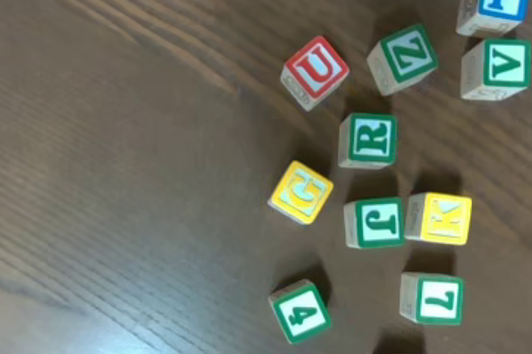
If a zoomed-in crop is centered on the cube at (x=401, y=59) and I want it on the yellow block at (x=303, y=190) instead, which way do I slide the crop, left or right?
left

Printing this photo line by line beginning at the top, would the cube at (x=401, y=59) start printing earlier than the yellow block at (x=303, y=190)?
yes

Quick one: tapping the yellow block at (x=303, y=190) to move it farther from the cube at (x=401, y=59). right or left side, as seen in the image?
right

